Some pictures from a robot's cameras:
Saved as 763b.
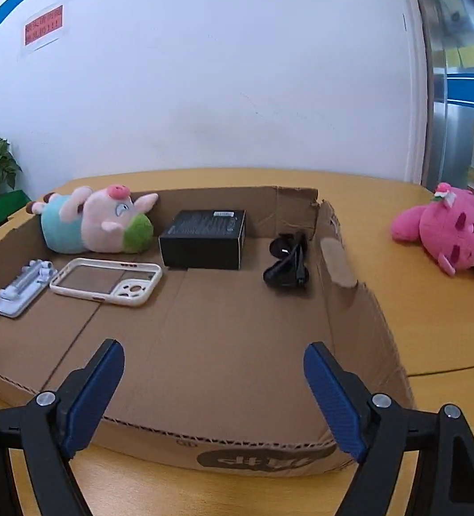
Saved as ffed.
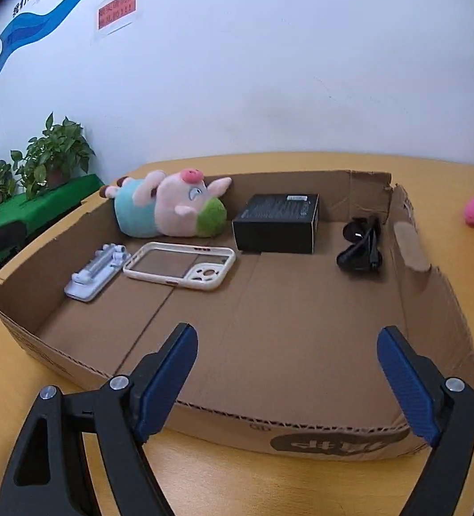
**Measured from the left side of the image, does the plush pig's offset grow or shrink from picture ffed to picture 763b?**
shrink

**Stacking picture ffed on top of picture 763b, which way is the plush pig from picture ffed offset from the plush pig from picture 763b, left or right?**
right

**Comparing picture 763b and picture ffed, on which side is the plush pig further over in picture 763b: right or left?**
left

